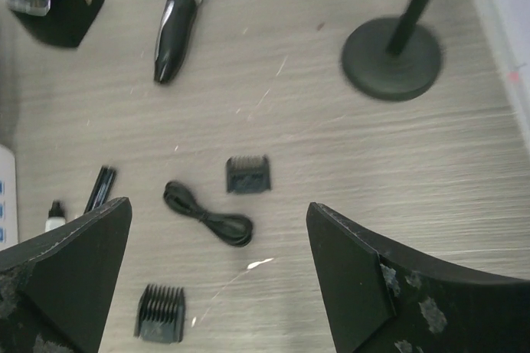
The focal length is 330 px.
Which way must the camera pan, right or left, for the tiny bottle at (57, 214) to arrive at the middle of the frame? left
For a person standing where the camera is and facing the same way, which hand, left or right, is nearer to the tiny bottle at (57, 214)? left
